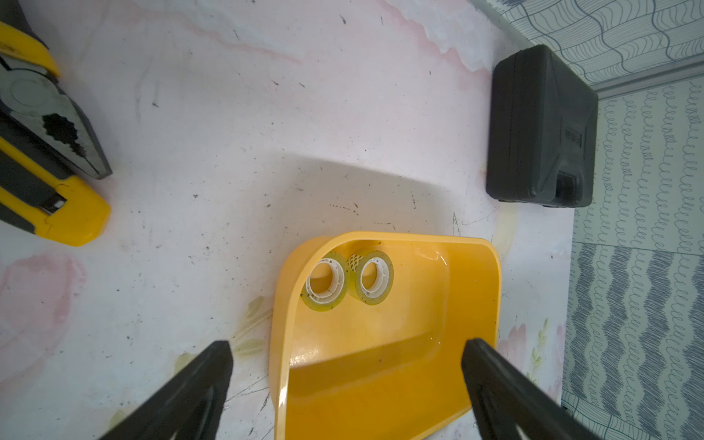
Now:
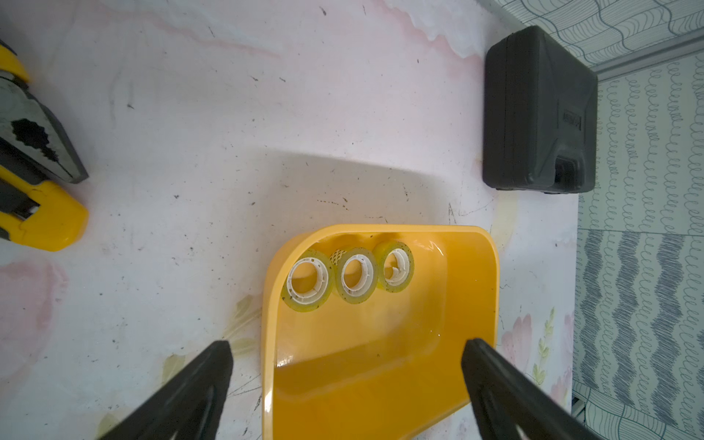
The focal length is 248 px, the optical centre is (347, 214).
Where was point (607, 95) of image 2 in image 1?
[604, 113]
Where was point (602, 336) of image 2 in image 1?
[592, 347]
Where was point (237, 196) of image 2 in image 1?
[253, 197]
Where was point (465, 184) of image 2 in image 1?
[470, 194]
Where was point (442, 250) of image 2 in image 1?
[446, 260]
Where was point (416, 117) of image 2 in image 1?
[426, 127]
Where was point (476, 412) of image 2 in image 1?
on the gripper
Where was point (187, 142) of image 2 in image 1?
[208, 143]
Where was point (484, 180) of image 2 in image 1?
[487, 191]
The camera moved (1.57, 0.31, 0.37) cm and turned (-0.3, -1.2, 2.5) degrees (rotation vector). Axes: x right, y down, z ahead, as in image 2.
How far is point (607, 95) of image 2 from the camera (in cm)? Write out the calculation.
Match in image 1: (604, 113)
Lens distortion: small
Corrected for the turn = (604, 113) rotated by (0.3, 1.2, -2.5) degrees = (611, 98)
Shift in x = 611 - 607 = 4 px, too small to triangulate
Depth ≈ 57.6 cm
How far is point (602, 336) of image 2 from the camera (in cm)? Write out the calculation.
Match in image 1: (592, 347)
Lens distortion: small, but non-square pixels can throw off triangulation
Depth ≈ 57.9 cm
